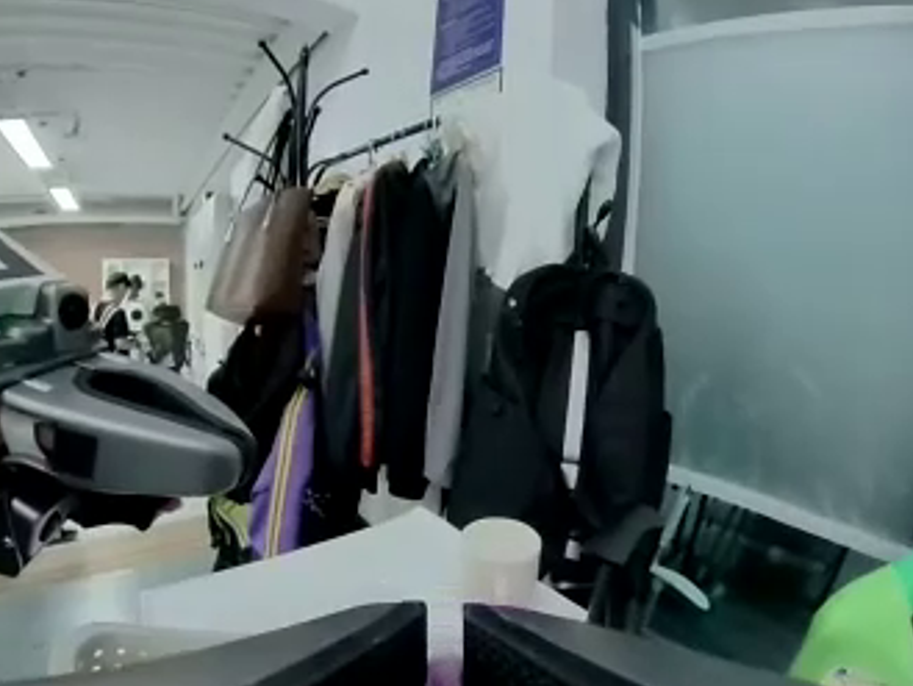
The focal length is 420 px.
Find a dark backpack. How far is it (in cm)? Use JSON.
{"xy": [512, 451], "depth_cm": 59.9}
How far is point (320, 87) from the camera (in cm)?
174.6
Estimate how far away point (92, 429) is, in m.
0.134
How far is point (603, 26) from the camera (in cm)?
91.4
